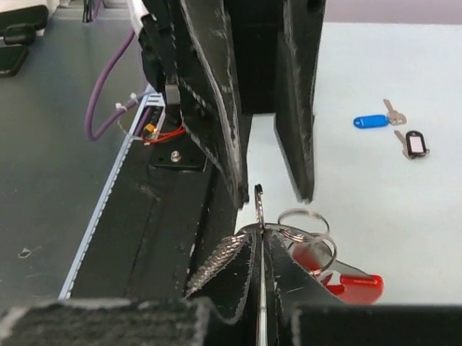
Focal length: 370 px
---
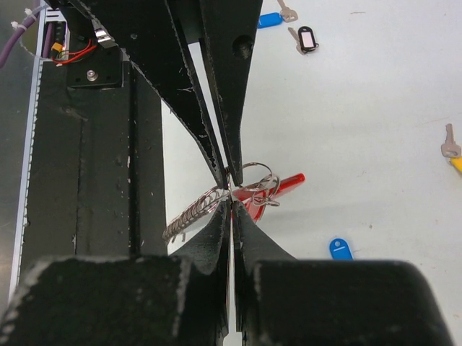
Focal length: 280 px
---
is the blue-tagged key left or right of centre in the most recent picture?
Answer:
right
